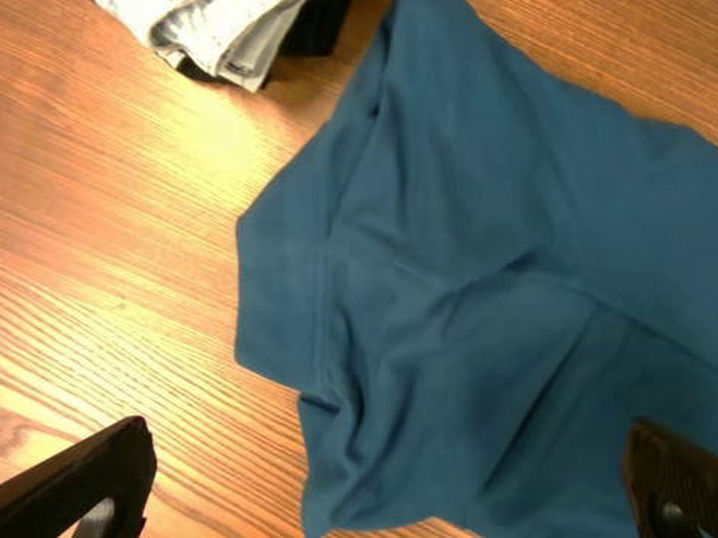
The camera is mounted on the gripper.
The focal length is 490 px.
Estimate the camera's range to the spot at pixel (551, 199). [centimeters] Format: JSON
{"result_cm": 34.6}
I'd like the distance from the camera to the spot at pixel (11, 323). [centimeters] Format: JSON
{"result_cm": 39.8}
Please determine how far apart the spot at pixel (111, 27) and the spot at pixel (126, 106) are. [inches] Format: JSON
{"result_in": 2.2}
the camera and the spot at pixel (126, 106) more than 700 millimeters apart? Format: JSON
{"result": false}
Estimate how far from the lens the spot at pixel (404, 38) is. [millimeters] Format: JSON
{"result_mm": 340}
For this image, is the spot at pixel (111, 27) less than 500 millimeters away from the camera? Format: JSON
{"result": true}
